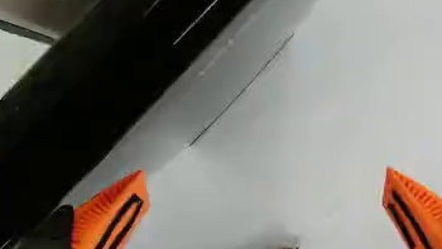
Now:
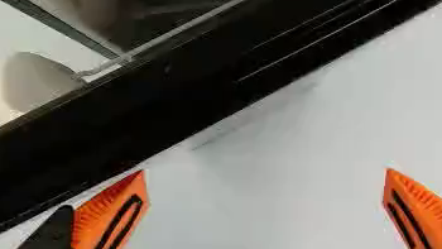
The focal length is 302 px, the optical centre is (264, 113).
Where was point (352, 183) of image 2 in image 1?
[342, 135]
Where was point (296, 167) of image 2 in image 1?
[282, 127]
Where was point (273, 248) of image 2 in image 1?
[271, 209]
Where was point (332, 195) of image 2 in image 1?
[323, 149]
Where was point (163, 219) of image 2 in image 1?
[159, 197]
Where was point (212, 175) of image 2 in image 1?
[200, 147]
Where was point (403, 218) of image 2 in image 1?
on the gripper
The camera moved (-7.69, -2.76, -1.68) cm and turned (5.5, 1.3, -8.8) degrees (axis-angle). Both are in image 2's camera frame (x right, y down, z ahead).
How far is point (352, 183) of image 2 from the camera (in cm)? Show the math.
In image 1: (342, 135)
Lens distortion: small
With the camera's turn undone = (342, 135) rotated by (-5.5, -1.3, 8.8) degrees = (329, 175)
Shift in x = 329 − 352 = -23 px
Pixels from centre = 329 − 264 = 65 px
Depth = (focal length × move right − pixels from centre × move ahead) ÷ shift = (302 × (-7.69) − 65 × (-1.68)) ÷ (-23) = (-2322.38 − (-109.2)) ÷ (-23) = -2213.18 ÷ (-23) = 96.2 cm
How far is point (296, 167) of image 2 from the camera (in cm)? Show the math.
In image 1: (282, 127)
Lens distortion: small
With the camera's turn undone = (282, 127) rotated by (-5.5, -1.3, 8.8) degrees = (271, 158)
Shift in x = 271 − 296 = -25 px
Pixels from centre = 271 − 264 = 7 px
Depth = (focal length × move right − pixels from centre × move ahead) ÷ shift = (302 × (-7.69) − 7 × (-1.68)) ÷ (-25) = (-2322.38 − (-11.76)) ÷ (-25) = -2310.62 ÷ (-25) = 92.4 cm
